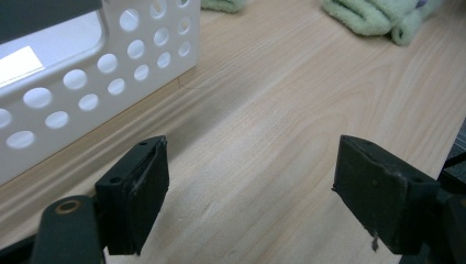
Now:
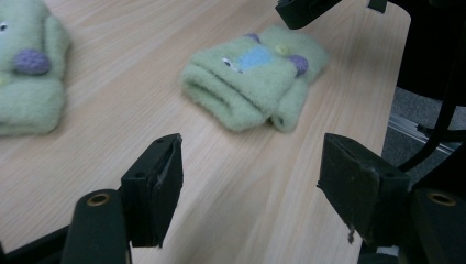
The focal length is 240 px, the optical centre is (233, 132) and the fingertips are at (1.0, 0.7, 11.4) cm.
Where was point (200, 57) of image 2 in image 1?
out of view
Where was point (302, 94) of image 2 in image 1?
[418, 22]
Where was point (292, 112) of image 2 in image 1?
[412, 28]
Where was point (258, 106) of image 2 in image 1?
[389, 15]
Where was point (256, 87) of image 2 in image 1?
[389, 2]
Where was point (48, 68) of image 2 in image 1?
out of view
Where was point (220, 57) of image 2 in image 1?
out of view
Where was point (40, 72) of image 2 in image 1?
out of view
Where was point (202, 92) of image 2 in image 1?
[340, 6]
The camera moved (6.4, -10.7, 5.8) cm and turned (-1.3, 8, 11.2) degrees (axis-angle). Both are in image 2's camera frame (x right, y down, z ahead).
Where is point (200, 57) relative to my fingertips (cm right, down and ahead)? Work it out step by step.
In image 1: out of view, so can't triangulate
Estimated depth: about 16.7 cm
Right of the camera = (x - centre x) * depth / focal length = (200 - 233) * 16.7 / 240 = -2.3 cm
Down from the camera = (y - centre y) * depth / focal length = (57 - 132) * 16.7 / 240 = -5.2 cm
From the fingertips = (right, down, depth) - fingertips = (-2.3, -5.2, 16.7) - (1.0, 0.7, 11.4) = (-3.3, -5.9, 5.3) cm
Between the fingers? no
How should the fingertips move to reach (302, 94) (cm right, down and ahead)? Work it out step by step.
In image 1: (418, 22)
Lens distortion: small
Without the rotation = (418, 22) rotated by (1.3, -8, -11.2) degrees = (349, -3)
Shift in y = -3 - 94 = -97 px
Pixels from centre = -3 - 132 = -135 px
Depth = (focal length * move down - pixels from centre * move ahead) / shift = (240 * (-10.7) - (-135) * 5.8) / (-97) = (-2568 - (-783)) / (-97) = -1785 / (-97) = 18.4 cm
Right of the camera = (x - centre x) * depth / focal length = (302 - 233) * 18.4 / 240 = 5.3 cm
Down from the camera = (y - centre y) * depth / focal length = (94 - 132) * 18.4 / 240 = -2.9 cm
From the fingertips = (right, down, depth) - fingertips = (5.3, -2.9, 18.4) - (1.0, 0.7, 11.4) = (4.3, -3.6, 7.0) cm
Between the fingers? no
